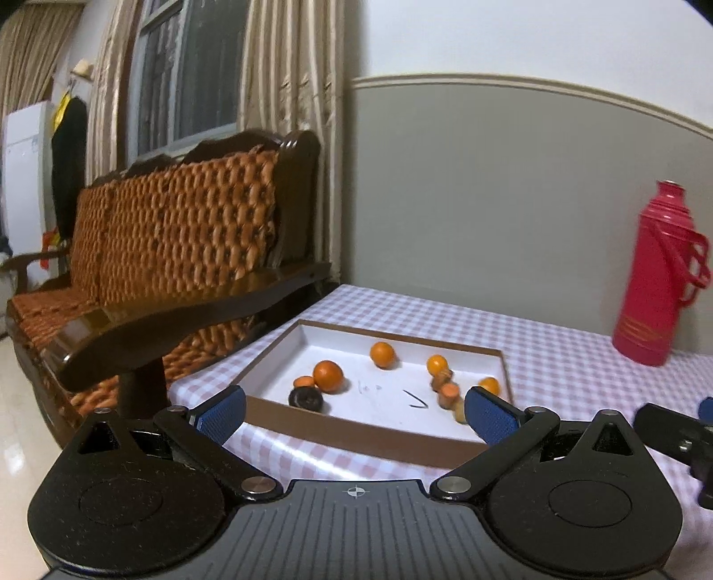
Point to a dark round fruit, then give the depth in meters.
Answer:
(305, 398), 0.376 meters

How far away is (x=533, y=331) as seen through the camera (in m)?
0.630

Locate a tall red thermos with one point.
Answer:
[660, 272]

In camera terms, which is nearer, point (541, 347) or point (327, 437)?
point (327, 437)

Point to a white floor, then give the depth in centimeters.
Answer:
[364, 408], 40.6 centimeters

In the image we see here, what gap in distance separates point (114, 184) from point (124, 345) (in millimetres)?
1230

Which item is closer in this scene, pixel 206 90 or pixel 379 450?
pixel 379 450

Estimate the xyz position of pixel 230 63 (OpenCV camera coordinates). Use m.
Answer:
(-0.502, -0.971, 0.993)

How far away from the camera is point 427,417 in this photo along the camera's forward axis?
1.280 feet

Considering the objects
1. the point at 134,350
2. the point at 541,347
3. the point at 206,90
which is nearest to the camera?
the point at 134,350

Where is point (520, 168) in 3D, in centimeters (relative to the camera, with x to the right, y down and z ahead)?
(36.5, -30.7, 63.1)

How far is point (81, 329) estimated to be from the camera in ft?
1.096

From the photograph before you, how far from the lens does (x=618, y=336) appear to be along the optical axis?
543 mm

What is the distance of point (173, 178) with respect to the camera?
894 millimetres

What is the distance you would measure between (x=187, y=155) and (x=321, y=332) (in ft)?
2.665

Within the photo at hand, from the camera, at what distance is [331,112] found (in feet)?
2.392

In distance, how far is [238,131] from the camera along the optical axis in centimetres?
83.3

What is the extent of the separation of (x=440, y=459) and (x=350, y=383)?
0.182 metres

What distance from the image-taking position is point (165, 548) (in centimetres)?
3.7

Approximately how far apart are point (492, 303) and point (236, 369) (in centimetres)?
58.7
